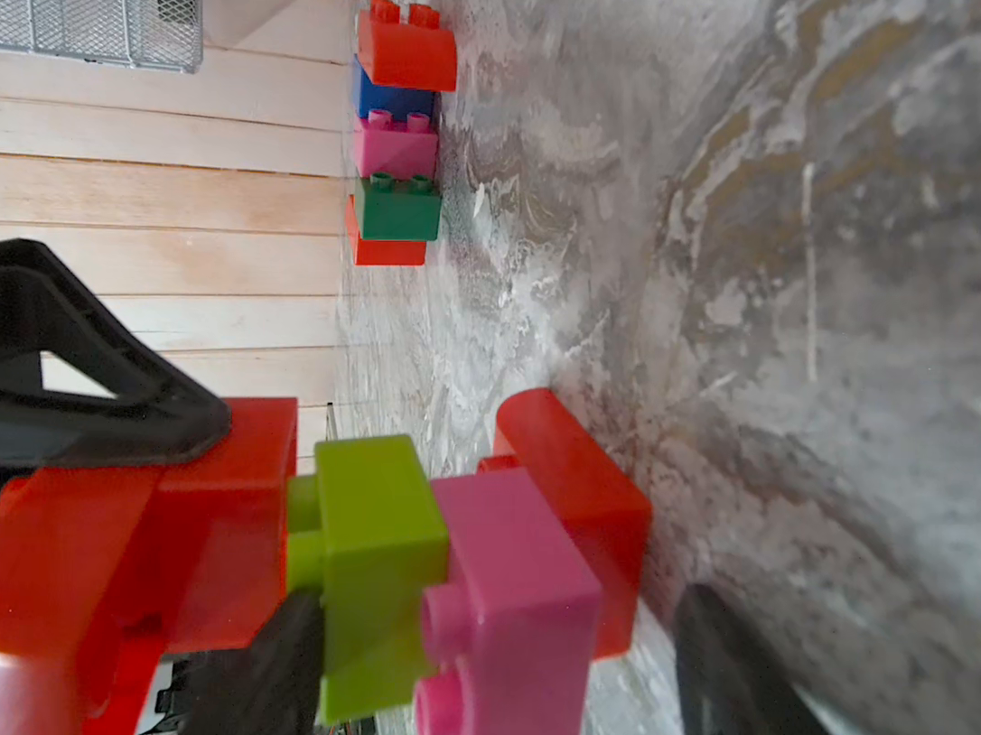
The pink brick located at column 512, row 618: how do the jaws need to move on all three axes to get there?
0.0 centimetres right, then 0.9 centimetres up, then 0.5 centimetres back
